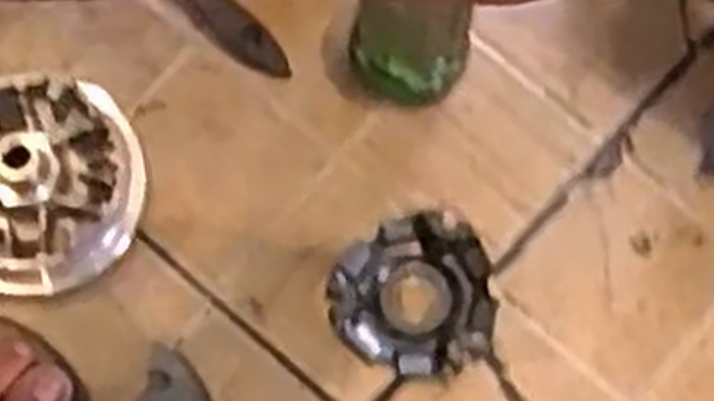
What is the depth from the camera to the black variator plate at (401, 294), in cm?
71.6
